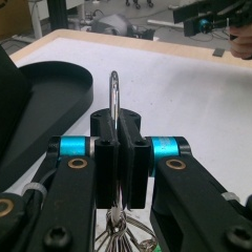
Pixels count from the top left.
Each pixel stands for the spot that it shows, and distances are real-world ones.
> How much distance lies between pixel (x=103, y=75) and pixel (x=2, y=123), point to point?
8.4 inches
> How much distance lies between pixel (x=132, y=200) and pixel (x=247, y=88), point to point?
15.2 inches
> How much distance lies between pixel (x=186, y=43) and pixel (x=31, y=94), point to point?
81.0 inches
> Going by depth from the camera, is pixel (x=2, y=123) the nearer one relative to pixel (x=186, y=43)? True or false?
True
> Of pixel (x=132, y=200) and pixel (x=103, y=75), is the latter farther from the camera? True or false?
True
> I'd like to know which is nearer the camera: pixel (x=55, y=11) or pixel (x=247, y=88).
Pixel (x=247, y=88)
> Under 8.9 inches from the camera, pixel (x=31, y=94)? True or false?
False
